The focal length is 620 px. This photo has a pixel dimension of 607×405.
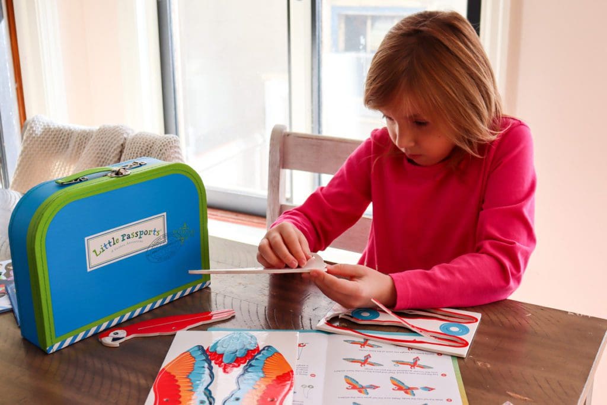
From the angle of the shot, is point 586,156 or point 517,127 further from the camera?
point 586,156

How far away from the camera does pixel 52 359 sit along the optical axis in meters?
0.78

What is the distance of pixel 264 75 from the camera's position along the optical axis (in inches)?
85.0

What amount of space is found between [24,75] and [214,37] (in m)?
0.76

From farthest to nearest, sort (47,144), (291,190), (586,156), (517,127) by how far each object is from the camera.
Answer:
(291,190) → (47,144) → (586,156) → (517,127)

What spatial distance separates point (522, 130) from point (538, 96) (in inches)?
20.4

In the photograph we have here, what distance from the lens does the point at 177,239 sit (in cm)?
92

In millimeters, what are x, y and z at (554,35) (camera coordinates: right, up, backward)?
(587, 389, -1446)

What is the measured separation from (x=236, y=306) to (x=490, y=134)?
501 millimetres

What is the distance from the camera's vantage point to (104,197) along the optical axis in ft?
2.66

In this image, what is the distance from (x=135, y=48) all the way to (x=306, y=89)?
70cm

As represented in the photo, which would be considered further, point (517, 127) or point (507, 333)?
point (517, 127)

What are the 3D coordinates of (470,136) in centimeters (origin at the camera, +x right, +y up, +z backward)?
(27, 11, -101)

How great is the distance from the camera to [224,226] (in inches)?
87.9

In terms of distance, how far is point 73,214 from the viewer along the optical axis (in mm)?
779

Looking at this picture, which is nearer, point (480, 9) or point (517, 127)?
point (517, 127)

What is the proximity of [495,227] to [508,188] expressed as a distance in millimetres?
71

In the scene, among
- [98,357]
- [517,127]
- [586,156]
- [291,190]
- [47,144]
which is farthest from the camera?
[291,190]

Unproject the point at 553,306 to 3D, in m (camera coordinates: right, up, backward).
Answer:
(0.65, -0.27, -1.60)

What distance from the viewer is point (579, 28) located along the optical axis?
1.41m

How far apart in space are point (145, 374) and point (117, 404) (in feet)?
0.20

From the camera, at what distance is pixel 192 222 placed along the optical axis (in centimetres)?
94

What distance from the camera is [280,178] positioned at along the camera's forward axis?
134 centimetres
